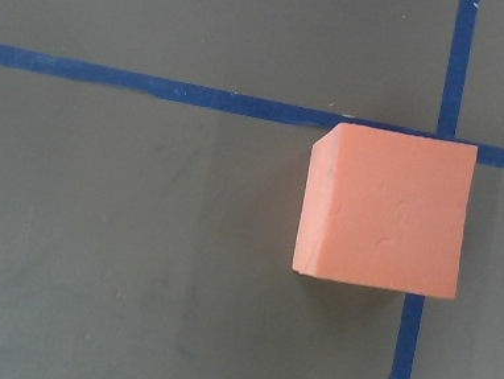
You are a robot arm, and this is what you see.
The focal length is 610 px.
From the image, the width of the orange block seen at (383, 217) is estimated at 71 millimeters.
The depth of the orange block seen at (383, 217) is 244 millimeters.
